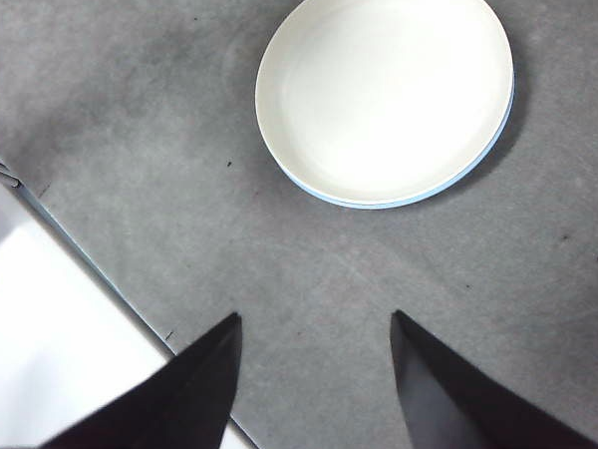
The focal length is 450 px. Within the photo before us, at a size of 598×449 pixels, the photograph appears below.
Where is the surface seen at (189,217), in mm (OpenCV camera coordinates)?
(-99, -7, 412)

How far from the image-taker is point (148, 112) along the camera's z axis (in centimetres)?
46.4

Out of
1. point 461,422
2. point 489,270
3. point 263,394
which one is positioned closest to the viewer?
point 461,422

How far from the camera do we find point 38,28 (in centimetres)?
56.0

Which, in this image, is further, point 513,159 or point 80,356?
point 80,356

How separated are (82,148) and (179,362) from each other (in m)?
0.446

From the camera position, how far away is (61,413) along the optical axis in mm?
393

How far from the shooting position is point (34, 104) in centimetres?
52.1

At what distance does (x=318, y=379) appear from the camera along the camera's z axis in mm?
334

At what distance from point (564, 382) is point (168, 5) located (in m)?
0.511

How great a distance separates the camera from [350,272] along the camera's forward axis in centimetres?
34.9

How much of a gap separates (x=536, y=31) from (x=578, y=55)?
0.039m

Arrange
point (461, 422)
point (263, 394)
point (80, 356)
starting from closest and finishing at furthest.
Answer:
point (461, 422) → point (263, 394) → point (80, 356)

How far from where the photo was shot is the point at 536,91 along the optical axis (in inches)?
13.49

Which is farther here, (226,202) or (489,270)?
(226,202)

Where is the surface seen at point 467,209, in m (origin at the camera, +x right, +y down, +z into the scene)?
(0.126, -0.012, 0.333)

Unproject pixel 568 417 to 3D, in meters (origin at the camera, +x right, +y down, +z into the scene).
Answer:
(0.168, 0.121, 0.278)

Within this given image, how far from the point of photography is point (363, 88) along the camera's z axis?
385mm

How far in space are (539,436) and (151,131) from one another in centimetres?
44.7

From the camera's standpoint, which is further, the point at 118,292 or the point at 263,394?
the point at 118,292

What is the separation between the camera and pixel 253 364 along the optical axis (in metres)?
0.353

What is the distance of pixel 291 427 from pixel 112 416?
281mm

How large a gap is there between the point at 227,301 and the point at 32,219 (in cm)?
24.2
